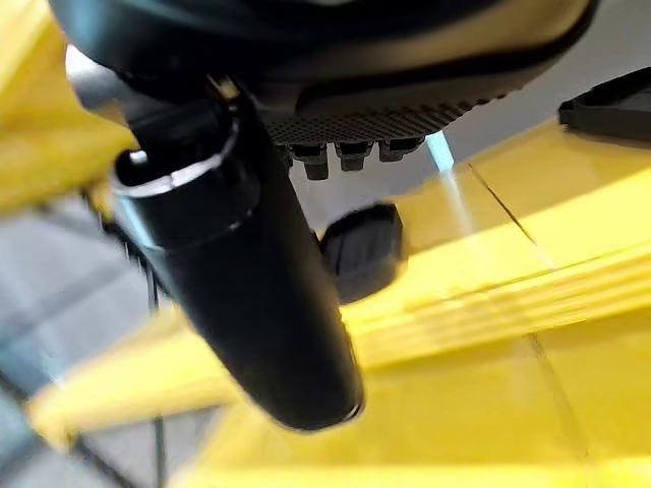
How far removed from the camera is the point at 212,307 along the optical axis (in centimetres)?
6.8

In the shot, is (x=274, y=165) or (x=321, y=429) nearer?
(x=274, y=165)

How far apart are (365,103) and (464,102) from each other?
20mm

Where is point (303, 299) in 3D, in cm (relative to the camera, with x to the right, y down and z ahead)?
(-0.5, 1.2, 7.5)

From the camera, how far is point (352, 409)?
97 millimetres

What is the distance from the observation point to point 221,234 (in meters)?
0.06

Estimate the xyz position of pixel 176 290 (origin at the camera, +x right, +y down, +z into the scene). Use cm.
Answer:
(-3.2, 0.8, 6.7)

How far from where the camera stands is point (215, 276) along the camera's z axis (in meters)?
0.06

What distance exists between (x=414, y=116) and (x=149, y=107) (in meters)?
0.05

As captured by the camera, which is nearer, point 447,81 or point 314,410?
point 447,81

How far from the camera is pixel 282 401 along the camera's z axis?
0.285 feet

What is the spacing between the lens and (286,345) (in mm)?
77

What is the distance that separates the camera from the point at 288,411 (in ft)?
0.29

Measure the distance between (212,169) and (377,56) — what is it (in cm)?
3.4

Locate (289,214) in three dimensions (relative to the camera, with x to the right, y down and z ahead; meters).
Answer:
(-0.008, -0.009, 0.068)

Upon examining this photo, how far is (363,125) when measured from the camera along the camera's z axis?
0.07 meters

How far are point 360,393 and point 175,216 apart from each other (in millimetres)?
79

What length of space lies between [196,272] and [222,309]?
11 millimetres

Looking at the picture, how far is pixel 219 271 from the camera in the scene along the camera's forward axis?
0.209ft

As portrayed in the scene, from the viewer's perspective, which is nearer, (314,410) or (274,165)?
(274,165)
